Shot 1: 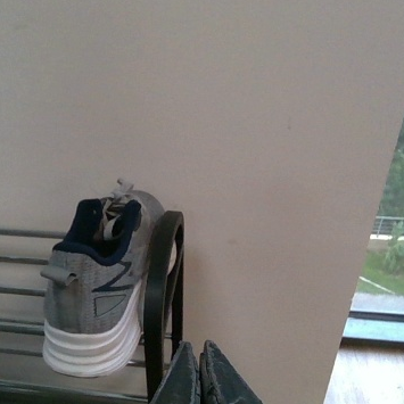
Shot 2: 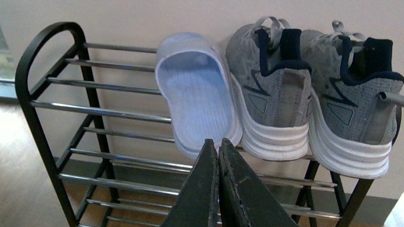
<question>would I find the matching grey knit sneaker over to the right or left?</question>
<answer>right</answer>
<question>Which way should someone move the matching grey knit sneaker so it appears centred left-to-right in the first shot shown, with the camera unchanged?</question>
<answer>right</answer>
